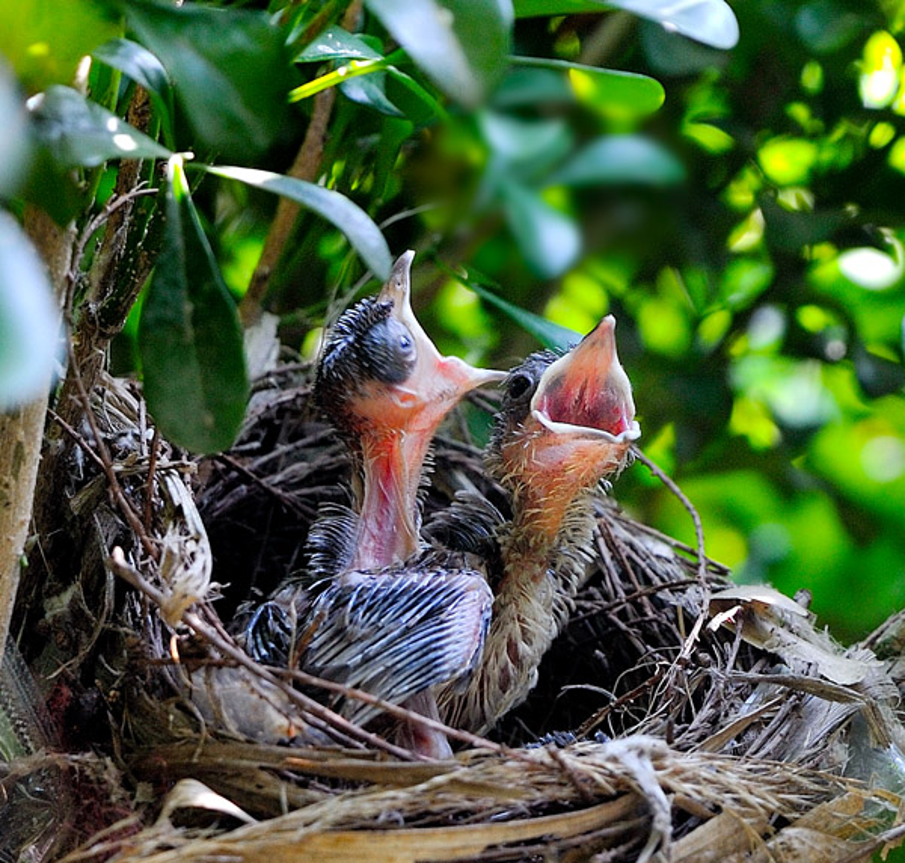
[request] How much distance lies between the bird chick with open beak @ (383, 524) and the green leaf @ (190, 335), point to point in millimetres? Number only.
[reply] 77
[request] Estimate the true distance between the twig @ (400, 712) and the thin stick @ (699, 549). (in millimetres) Number only.
[reply] 93
[request] Along its longest axis, how long is the green leaf @ (190, 335) in millimetres? Number only.
[reply] 37
